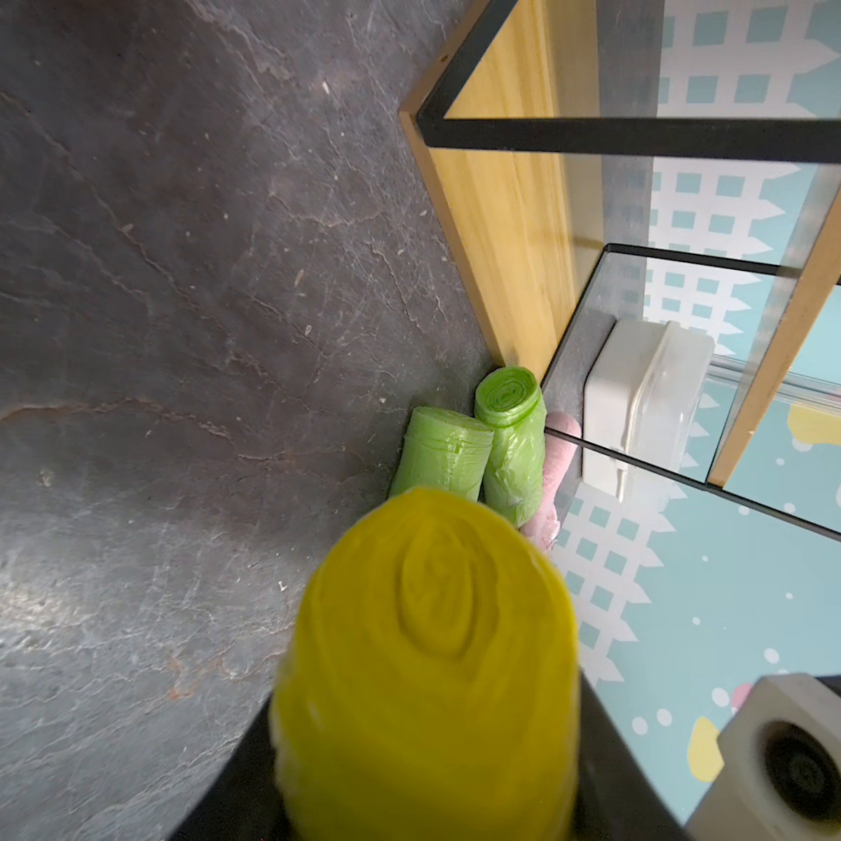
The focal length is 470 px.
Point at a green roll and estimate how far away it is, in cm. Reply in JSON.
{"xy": [446, 448], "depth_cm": 26.7}
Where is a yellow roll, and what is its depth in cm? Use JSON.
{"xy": [427, 681], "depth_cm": 6.4}
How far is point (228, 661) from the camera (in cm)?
21.9
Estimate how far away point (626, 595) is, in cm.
76.2
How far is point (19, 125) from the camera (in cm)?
11.0
